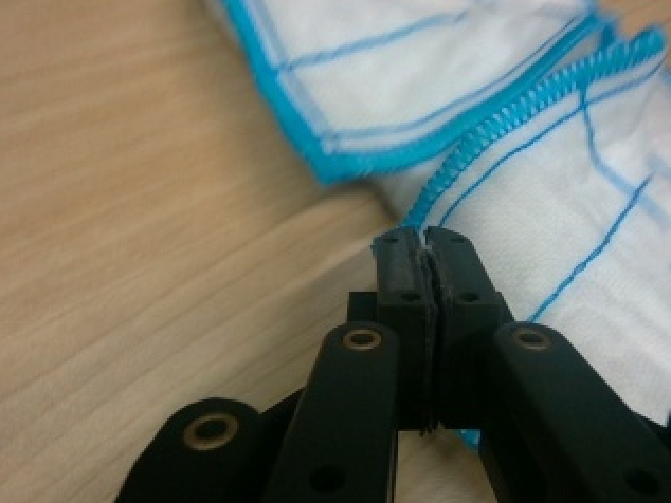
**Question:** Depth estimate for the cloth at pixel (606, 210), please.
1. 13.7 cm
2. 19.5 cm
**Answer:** 1

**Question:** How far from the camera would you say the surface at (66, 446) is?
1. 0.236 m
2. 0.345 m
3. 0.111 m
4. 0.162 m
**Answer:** 3

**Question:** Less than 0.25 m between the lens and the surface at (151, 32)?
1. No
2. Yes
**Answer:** 2

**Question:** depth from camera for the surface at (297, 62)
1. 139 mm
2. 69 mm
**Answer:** 1

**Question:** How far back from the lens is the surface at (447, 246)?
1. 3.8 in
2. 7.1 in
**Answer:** 1

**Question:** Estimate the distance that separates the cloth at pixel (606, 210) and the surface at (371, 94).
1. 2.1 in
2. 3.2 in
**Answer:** 2

